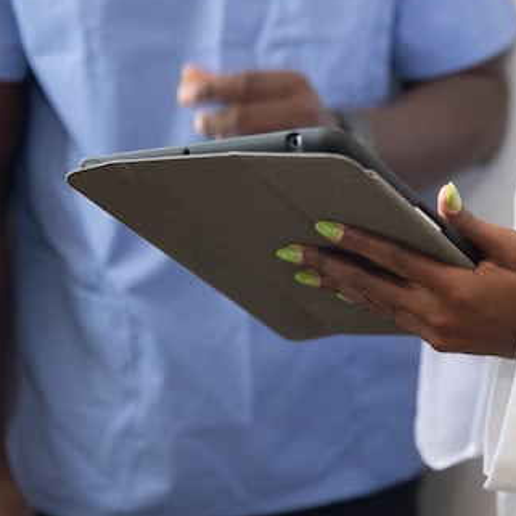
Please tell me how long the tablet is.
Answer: 24.0 centimeters
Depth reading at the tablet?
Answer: 92.4 centimeters
